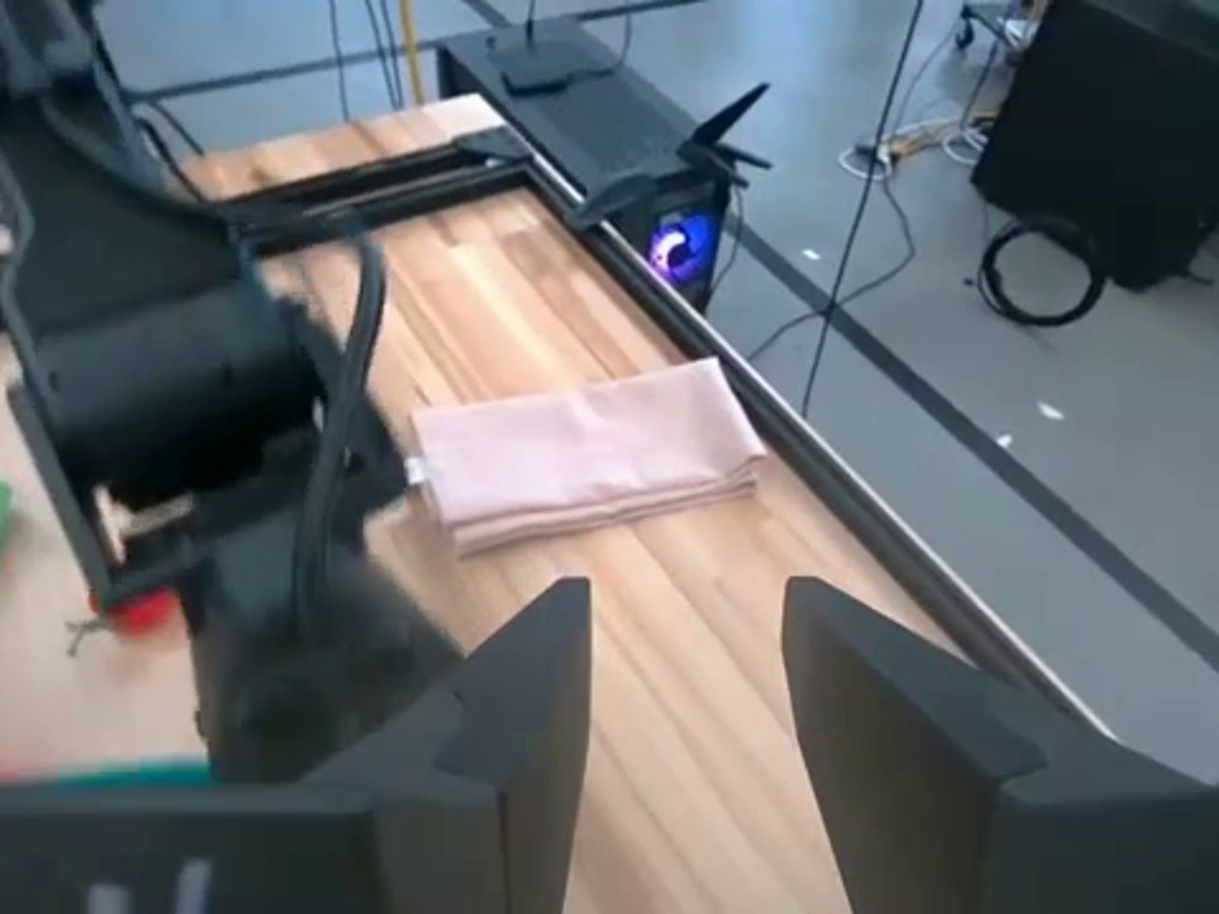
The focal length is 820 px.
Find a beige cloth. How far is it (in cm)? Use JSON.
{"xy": [613, 453], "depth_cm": 58.6}
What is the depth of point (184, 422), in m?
0.214
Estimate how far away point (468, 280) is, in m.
0.711
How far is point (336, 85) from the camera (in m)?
2.533
